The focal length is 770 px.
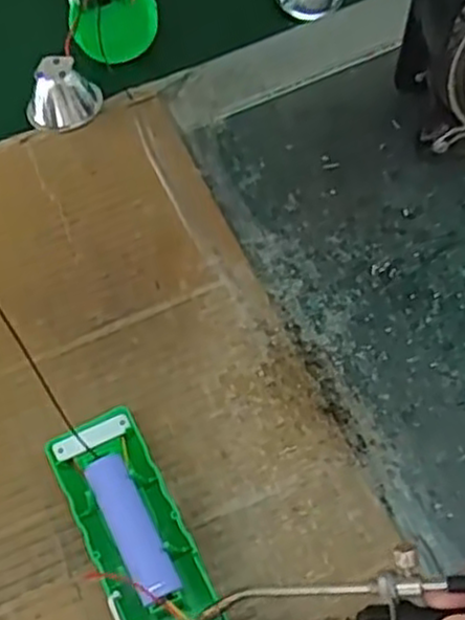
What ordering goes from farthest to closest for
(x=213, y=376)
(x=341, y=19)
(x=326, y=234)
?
(x=341, y=19) > (x=326, y=234) > (x=213, y=376)

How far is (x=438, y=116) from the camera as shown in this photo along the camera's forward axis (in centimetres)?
39.8

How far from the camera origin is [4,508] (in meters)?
0.347

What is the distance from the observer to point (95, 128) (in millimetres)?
425

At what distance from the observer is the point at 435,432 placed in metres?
0.365

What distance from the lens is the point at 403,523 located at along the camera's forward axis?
13.55 inches

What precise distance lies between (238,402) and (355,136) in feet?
0.537

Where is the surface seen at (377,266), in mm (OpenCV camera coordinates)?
(74, -22, 400)

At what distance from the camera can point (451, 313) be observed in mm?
389

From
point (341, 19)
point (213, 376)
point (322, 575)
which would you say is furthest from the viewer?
point (341, 19)

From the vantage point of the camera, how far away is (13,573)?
33.2 cm

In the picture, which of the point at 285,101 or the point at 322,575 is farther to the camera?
the point at 285,101

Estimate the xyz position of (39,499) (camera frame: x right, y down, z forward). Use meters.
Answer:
(-0.089, 0.087, 0.348)

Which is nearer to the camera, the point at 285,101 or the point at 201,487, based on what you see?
the point at 201,487

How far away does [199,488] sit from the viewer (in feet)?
1.140

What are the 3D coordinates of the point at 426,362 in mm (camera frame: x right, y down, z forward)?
(94, 26, 379)

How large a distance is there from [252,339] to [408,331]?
77mm

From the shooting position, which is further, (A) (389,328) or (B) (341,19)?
(B) (341,19)

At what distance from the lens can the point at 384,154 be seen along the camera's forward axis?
1.387ft

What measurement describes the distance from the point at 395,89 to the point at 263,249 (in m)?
0.119

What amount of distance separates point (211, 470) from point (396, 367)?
104 mm

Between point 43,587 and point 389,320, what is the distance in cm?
20.7
